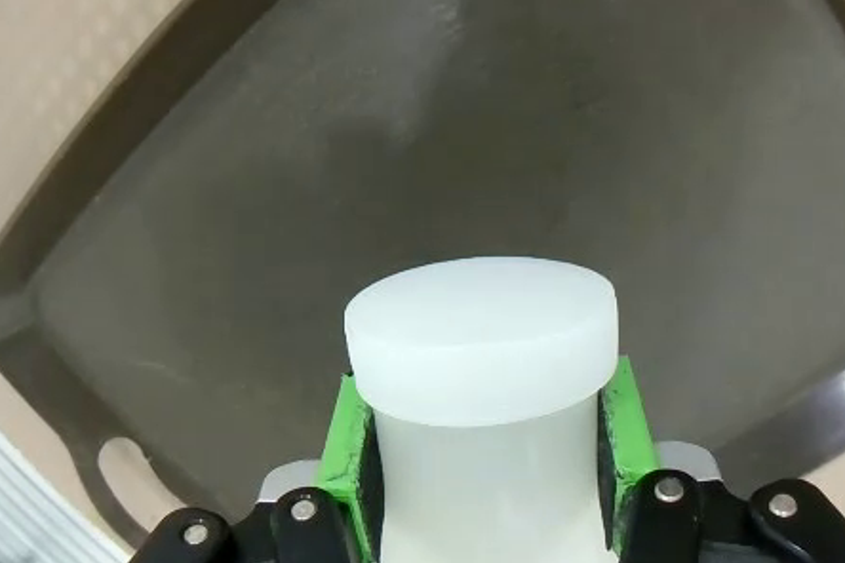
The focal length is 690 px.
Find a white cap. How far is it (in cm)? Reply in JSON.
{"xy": [474, 341], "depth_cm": 10.9}
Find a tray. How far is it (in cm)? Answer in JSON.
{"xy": [539, 25], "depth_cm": 22.1}
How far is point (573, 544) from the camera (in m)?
0.122
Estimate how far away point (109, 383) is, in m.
0.296
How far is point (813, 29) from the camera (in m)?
0.212
